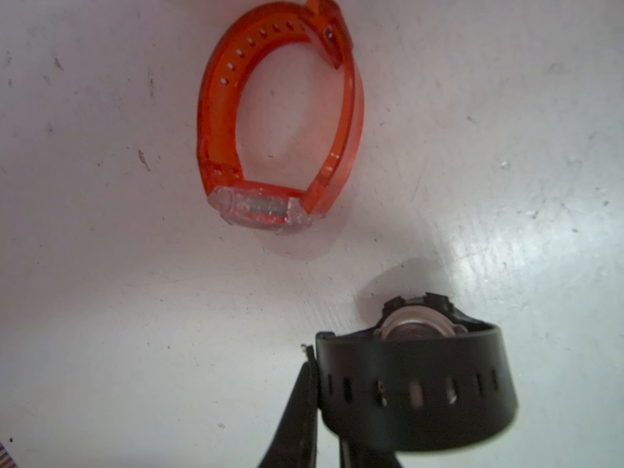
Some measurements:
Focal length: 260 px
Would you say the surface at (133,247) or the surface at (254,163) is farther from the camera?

surface at (133,247)

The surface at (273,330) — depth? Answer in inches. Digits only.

5.8

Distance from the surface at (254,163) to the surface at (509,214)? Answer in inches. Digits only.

4.4

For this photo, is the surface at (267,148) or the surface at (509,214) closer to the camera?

surface at (509,214)

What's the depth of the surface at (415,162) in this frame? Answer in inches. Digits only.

4.1

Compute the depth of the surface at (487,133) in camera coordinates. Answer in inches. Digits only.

3.7

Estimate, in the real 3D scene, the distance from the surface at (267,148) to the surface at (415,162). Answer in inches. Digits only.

2.6

